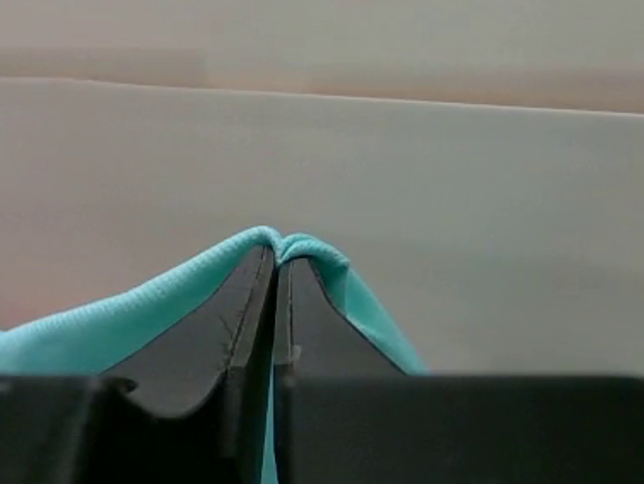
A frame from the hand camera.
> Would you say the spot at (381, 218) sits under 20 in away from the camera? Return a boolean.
False
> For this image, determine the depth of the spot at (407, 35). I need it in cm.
73.4 cm
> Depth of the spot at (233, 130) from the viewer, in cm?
80.0 cm
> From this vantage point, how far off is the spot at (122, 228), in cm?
90.3 cm
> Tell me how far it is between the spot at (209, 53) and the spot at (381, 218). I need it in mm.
288 mm
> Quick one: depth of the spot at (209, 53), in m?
0.797 m
